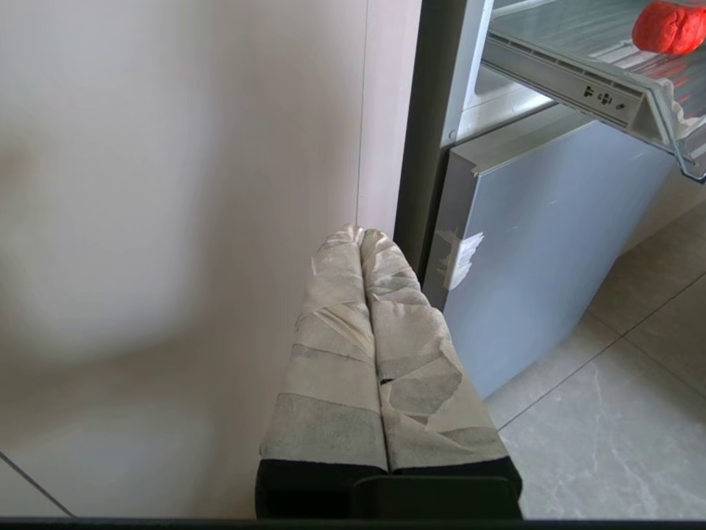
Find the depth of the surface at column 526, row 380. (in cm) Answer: Roughly 127.9 centimeters.
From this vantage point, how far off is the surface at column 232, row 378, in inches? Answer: Depth: 25.0 inches.
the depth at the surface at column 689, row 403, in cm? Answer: Looks like 126.8 centimeters.
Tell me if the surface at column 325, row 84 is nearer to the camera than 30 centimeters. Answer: no
